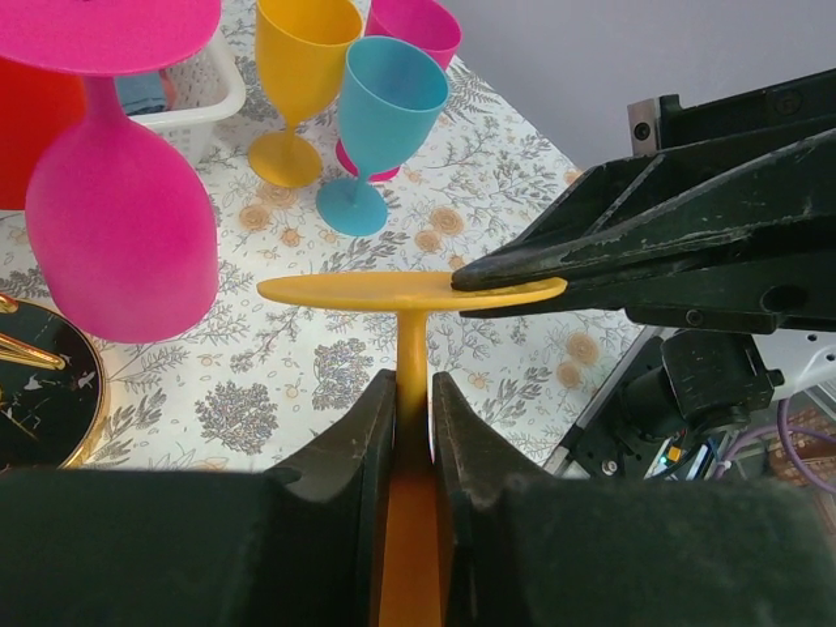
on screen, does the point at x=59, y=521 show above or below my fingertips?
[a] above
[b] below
[b]
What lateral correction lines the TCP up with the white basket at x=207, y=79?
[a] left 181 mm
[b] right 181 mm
[a]
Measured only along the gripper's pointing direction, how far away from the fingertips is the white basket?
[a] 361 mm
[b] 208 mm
[a]
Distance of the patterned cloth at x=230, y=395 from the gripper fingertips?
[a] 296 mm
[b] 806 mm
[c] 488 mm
[a]
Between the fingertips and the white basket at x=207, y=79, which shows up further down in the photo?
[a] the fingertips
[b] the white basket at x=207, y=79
[a]
